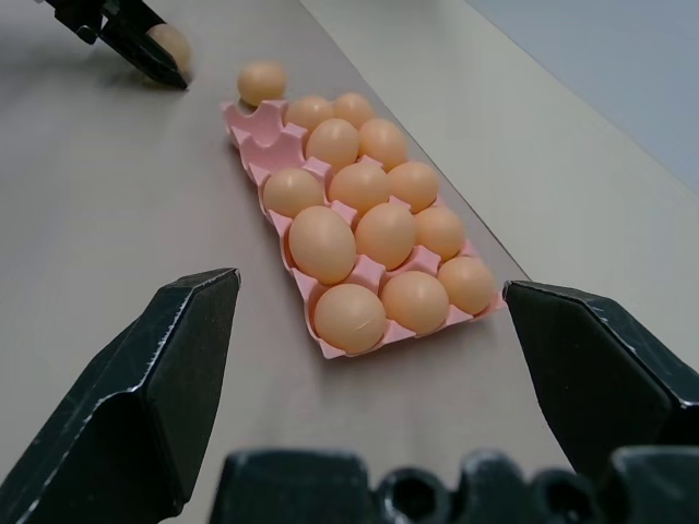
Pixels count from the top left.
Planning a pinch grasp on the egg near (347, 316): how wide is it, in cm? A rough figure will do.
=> 4 cm
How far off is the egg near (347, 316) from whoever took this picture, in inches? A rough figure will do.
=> 9 in
